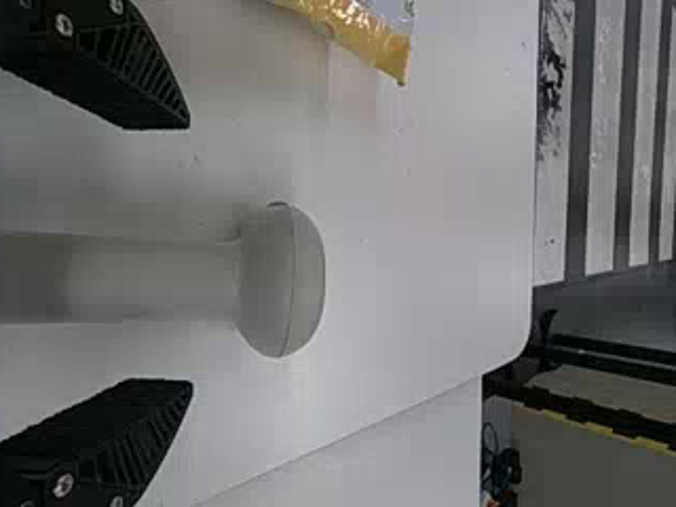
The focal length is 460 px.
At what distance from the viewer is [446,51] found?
36.3cm

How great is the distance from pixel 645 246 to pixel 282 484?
420.5cm

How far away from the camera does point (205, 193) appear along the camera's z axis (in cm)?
23.2

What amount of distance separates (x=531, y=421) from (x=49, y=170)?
2.28m

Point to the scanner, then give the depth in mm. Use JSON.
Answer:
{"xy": [282, 279], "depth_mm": 173}

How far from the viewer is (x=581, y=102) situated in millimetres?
2524

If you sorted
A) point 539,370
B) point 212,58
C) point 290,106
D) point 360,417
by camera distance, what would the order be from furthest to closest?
point 539,370 > point 360,417 > point 290,106 > point 212,58

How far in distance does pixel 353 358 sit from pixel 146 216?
0.541ft

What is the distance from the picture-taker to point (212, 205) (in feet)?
0.77

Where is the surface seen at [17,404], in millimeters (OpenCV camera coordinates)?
(-125, 59, 184)

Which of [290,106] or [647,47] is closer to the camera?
[290,106]

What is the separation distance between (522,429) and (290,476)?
6.914ft

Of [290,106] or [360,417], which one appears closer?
[290,106]

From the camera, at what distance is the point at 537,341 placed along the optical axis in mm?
2175

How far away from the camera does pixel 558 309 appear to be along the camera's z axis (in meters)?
2.46

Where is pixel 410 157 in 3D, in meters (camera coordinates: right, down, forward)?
(0.055, -0.072, 0.340)

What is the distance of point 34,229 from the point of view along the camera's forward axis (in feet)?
0.61

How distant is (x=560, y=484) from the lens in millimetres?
1954
